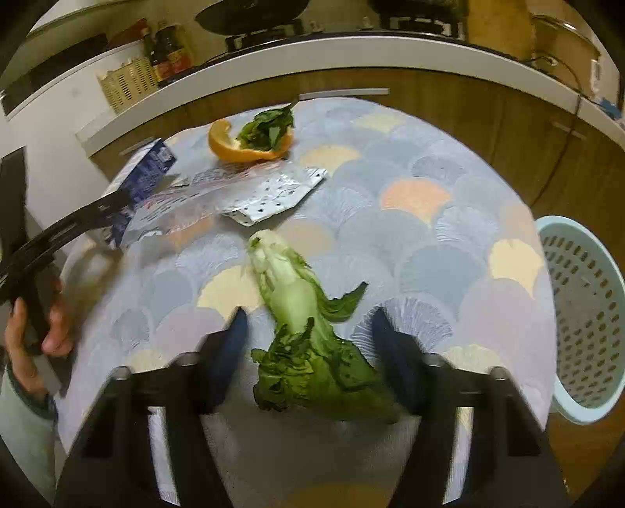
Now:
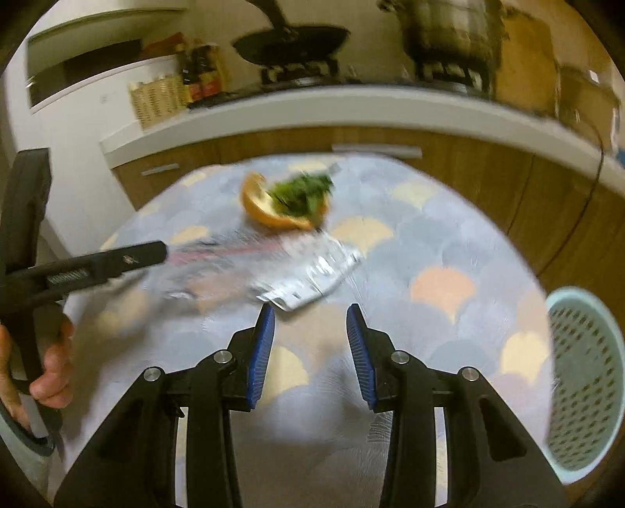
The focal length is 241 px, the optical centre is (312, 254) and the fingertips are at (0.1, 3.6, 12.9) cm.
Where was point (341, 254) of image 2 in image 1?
[306, 175]
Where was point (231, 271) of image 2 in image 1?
[199, 201]
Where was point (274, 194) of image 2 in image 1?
[240, 136]
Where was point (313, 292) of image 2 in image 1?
[277, 207]
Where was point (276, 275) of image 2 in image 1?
[241, 197]
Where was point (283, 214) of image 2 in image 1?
[248, 148]
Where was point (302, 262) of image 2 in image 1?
[267, 185]
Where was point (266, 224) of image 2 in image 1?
[234, 162]
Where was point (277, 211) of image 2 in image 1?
[241, 147]
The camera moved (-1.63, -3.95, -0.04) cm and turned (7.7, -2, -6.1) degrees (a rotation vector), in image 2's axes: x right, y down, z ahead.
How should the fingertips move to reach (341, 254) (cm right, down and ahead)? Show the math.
Match in image 1: (306, 175)
Lens distortion: small
Without the rotation = (306, 175) rotated by (-7.7, 2, 6.1) degrees = (321, 210)
Disparity in y = 210 - 254 = -44 px
Pixels from centre = 210 - 254 = -44 px
Depth = (focal length × move down - pixels from centre × move ahead) / disparity = (241 × (-3.95) - (-44) × (-0.04)) / (-44) = (-951.95 - 1.76) / (-44) = -953.71 / (-44) = 21.7 cm
Right of the camera = (x - centre x) × depth / focal length = (341 - 312) × 21.7 / 241 = 2.6 cm
Down from the camera = (y - centre y) × depth / focal length = (254 - 254) × 21.7 / 241 = 0.0 cm
Offset = (right, down, depth) - fingertips = (2.6, 0.0, 21.7) - (0.1, 3.6, 12.9) = (2.5, -3.6, 8.8) cm
Would closing now pinch that exact spot? no
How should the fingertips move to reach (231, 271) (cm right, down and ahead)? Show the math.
Match in image 1: (199, 201)
Lens distortion: too large to triangulate
Depth ≈ 18.4 cm
Right of the camera ≈ -6.4 cm
Down from the camera ≈ 1.3 cm
Offset = (right, down, depth) - fingertips = (-6.4, 1.3, 18.4) - (0.1, 3.6, 12.9) = (-6.5, -2.3, 5.5) cm
Would closing now pinch that exact spot? no
